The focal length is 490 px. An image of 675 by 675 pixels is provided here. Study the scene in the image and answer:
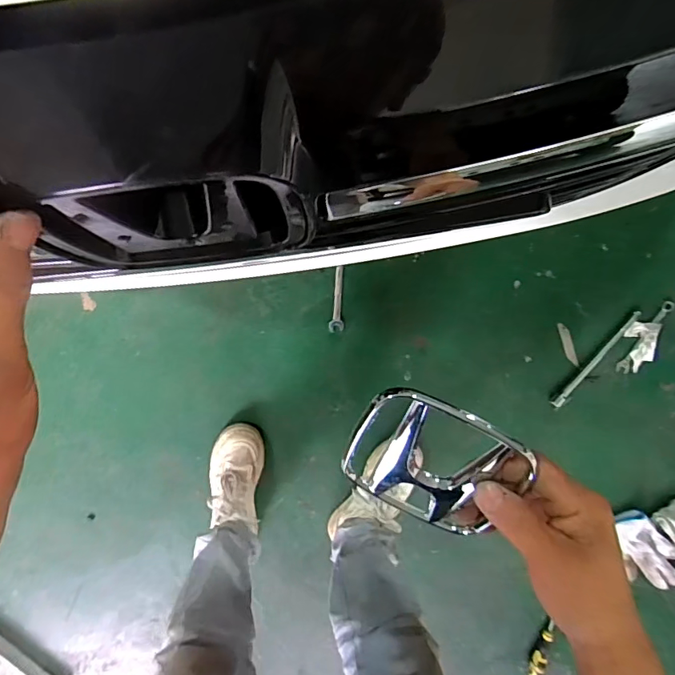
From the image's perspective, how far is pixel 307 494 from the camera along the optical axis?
107.5 cm

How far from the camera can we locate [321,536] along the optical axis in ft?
3.600

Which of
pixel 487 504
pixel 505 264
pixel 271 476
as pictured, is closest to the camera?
pixel 487 504

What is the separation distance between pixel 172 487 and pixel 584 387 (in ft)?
2.887

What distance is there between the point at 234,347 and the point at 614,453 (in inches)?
30.43

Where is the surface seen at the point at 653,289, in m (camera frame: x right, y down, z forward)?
(0.621, -0.095, 0.955)

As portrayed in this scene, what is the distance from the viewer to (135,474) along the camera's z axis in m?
1.070

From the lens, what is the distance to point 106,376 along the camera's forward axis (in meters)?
1.016

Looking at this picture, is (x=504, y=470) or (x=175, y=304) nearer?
(x=504, y=470)

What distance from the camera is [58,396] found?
101.9 cm

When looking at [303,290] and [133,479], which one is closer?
[303,290]

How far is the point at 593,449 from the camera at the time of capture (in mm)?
973

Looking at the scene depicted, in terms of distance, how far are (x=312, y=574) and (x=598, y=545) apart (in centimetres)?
89.2

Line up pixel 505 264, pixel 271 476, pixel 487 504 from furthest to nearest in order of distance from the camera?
pixel 271 476
pixel 505 264
pixel 487 504

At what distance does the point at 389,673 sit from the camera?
0.648 metres

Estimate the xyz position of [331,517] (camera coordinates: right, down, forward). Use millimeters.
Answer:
(-11, 377, 1064)

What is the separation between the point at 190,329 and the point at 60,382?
285 mm

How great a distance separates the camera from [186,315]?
1013mm

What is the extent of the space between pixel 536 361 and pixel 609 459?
22.3 cm

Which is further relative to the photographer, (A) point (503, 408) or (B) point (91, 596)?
(B) point (91, 596)

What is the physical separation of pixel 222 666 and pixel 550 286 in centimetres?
82.6

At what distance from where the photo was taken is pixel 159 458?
1064 millimetres

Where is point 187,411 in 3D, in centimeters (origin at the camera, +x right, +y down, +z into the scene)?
(-31.4, 15.3, 104.9)
